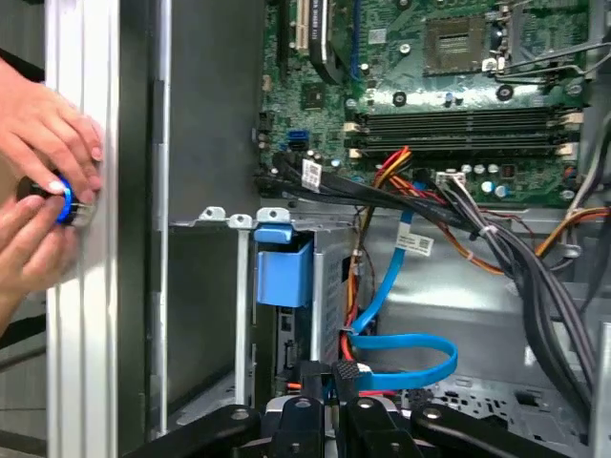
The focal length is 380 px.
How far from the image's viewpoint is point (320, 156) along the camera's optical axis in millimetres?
311

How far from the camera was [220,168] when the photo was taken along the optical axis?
270mm

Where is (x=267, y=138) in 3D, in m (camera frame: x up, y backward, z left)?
(0.083, -0.332, 0.031)

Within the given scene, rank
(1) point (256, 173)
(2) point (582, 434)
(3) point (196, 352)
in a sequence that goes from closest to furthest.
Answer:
(2) point (582, 434), (3) point (196, 352), (1) point (256, 173)

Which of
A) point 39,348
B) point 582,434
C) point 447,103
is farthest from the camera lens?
point 39,348

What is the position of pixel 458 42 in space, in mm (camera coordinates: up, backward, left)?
(143, -281, -116)

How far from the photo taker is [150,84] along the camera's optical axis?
18.8cm

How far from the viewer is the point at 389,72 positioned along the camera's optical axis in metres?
0.299

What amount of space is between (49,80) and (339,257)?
437 millimetres

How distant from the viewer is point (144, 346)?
19.3 cm

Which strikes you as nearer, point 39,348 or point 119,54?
point 119,54

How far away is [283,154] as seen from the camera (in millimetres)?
286

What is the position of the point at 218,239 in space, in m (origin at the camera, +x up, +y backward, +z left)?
(-0.005, -0.284, 0.064)

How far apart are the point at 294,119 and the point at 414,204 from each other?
0.142 m

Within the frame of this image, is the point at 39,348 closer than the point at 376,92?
No

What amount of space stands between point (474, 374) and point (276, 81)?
0.297 metres

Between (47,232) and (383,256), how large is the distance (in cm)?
34.0

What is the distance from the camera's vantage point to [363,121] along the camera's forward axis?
11.59 inches

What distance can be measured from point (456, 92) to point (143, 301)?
25.7 centimetres

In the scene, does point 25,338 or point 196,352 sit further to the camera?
point 25,338

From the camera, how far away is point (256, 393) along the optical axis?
19.7cm

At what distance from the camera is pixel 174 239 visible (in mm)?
215

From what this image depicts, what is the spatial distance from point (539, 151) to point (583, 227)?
0.059m
